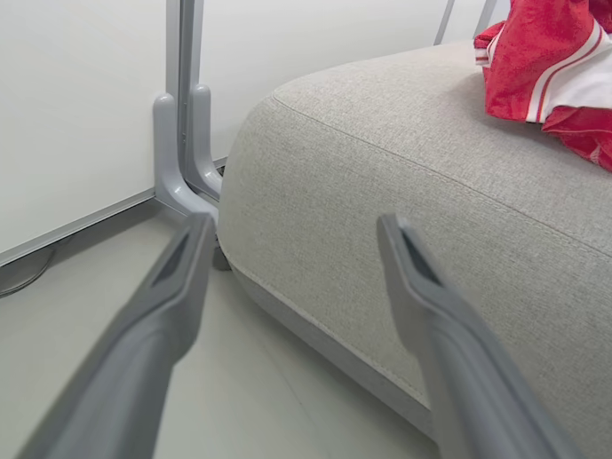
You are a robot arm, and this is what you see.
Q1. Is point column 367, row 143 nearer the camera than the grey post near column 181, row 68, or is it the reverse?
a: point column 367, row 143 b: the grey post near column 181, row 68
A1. a

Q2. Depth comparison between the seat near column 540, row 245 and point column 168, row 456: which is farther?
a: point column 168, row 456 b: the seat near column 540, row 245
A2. a

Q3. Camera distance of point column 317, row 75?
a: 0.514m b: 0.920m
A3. a

